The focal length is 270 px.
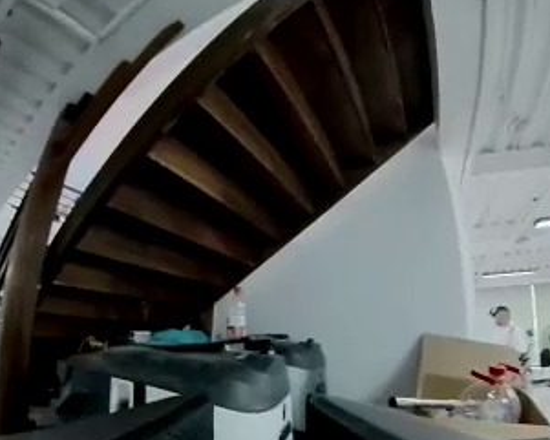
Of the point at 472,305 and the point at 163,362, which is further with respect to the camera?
the point at 472,305

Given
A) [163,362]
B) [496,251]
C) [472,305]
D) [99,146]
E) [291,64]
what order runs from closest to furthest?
[163,362]
[291,64]
[99,146]
[472,305]
[496,251]

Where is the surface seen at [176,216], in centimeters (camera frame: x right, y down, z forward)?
(-49.0, -2.6, 132.8)

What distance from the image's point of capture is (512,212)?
305.4 centimetres

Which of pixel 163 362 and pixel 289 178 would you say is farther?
pixel 289 178

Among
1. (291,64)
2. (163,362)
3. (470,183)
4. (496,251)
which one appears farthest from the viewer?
(496,251)

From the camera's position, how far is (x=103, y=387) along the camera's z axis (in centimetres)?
52.5

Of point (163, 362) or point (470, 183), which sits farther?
point (470, 183)

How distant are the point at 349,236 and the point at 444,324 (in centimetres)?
79.3

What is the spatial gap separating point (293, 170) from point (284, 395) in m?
1.224

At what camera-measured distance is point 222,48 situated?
89.3 cm

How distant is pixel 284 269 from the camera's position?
6.173 feet

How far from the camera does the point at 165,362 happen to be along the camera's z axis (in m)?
0.578

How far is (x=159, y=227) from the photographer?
4.046 ft

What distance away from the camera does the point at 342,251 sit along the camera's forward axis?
1769 millimetres

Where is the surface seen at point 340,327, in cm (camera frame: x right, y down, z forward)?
(42.1, 66.6, 162.1)

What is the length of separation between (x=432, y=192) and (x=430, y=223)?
210mm

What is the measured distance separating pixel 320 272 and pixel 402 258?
529mm

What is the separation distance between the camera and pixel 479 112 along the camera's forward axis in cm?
143.5

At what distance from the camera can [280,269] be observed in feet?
6.204

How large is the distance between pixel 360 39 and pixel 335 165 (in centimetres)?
70.2

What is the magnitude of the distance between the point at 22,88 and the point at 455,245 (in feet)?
9.766

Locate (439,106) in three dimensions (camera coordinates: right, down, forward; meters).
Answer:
(0.937, -0.667, 1.446)
